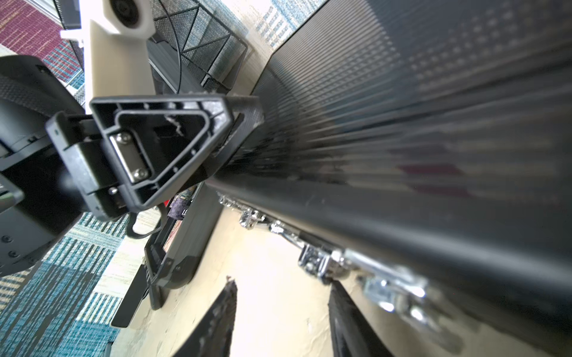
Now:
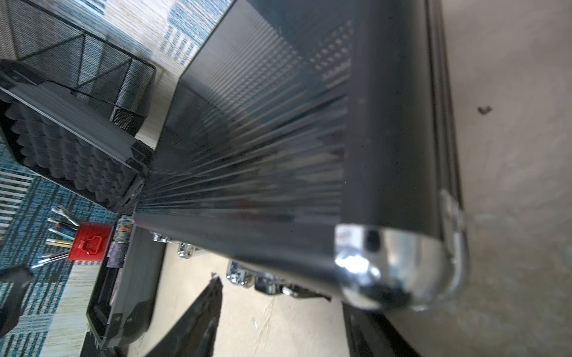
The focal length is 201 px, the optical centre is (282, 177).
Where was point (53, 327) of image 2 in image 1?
[119, 250]
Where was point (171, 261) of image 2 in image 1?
[223, 229]
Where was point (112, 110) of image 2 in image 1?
[204, 77]
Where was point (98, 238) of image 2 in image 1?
hidden
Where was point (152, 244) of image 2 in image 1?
[210, 207]
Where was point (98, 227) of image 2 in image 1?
hidden
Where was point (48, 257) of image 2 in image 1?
hidden
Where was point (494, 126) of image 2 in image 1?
out of view
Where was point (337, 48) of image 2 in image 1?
moved
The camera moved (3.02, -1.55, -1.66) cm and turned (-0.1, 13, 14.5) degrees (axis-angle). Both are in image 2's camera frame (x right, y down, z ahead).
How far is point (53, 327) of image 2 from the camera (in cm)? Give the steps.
Same point in image 1: (119, 250)
Lens distortion: small, but non-square pixels can throw off triangulation
Depth ≈ 52.0 cm
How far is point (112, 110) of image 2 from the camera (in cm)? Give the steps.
Same point in image 1: (204, 77)
Lens distortion: small, but non-square pixels can throw off triangulation
Depth ≈ 37.5 cm
